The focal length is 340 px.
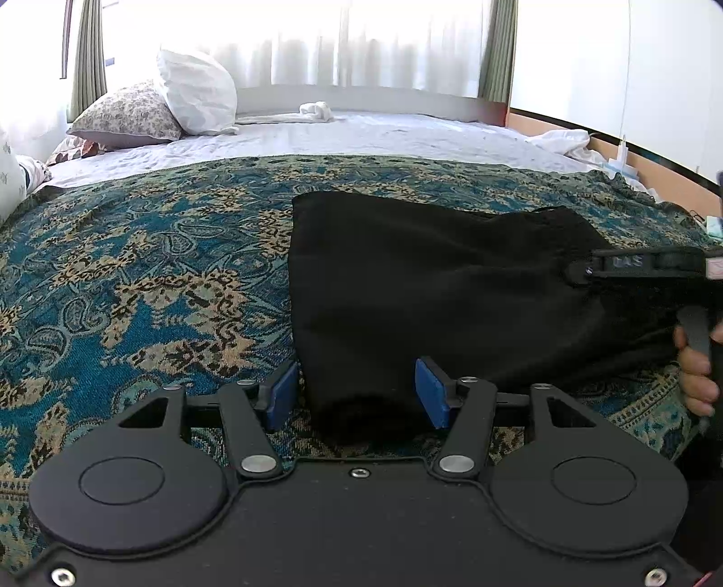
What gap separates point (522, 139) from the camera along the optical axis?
43.47 inches

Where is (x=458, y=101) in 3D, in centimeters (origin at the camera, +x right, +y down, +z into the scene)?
(54.8, -101.0, 160.9)

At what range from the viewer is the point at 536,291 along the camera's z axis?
216mm

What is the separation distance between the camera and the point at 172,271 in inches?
9.75

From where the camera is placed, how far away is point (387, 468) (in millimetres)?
61

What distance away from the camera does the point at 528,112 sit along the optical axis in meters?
1.385

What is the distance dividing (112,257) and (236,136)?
0.723 metres

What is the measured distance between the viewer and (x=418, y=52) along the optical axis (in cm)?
143.7

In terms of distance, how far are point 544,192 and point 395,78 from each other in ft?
4.318

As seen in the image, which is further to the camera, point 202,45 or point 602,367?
point 202,45

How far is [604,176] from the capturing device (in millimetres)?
666

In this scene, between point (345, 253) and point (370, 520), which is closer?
point (370, 520)

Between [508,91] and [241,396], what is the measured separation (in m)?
1.951

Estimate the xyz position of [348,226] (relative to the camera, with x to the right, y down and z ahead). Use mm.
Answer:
(-8, -43, 251)

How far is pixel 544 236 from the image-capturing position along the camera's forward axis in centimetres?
27.0

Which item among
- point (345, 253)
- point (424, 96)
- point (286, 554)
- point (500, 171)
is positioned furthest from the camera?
point (424, 96)

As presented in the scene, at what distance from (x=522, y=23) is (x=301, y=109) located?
4.131ft

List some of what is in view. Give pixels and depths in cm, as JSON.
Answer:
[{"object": "patterned bedspread", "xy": [135, 280], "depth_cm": 23.3}]
